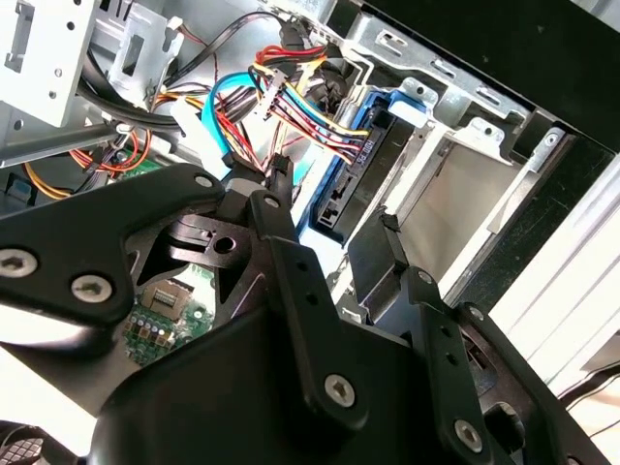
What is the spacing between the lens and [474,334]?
0.360 feet

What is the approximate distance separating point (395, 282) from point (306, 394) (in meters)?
0.07

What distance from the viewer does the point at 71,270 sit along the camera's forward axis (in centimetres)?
6.4

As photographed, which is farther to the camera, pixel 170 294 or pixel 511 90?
pixel 170 294

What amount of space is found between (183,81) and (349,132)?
7.98 inches

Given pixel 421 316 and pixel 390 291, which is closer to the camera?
pixel 421 316

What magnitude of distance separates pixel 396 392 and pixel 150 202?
68mm

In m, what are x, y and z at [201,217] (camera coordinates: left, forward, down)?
(0.028, 0.100, -0.003)

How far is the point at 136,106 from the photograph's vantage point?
0.895 feet

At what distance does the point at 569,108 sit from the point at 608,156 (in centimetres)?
2.8

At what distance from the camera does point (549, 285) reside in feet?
1.25

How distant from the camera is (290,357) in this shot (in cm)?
6.9

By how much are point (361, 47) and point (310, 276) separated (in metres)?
0.11

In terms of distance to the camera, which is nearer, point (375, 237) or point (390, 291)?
point (390, 291)

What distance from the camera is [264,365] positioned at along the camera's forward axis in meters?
0.07

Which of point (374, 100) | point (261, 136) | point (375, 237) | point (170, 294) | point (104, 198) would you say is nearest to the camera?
point (104, 198)

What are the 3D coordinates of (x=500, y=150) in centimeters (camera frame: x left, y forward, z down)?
(-8.9, 17.8, -3.7)

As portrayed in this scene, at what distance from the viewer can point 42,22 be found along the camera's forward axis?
16.0cm

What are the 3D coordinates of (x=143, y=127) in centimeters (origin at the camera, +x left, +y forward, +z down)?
(11.3, 26.3, -7.1)

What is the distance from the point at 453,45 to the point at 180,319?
344 mm

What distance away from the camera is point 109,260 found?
0.227 ft

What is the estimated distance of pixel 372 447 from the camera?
6.4 cm

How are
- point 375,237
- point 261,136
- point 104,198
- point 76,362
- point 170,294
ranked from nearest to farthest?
point 76,362, point 104,198, point 375,237, point 261,136, point 170,294
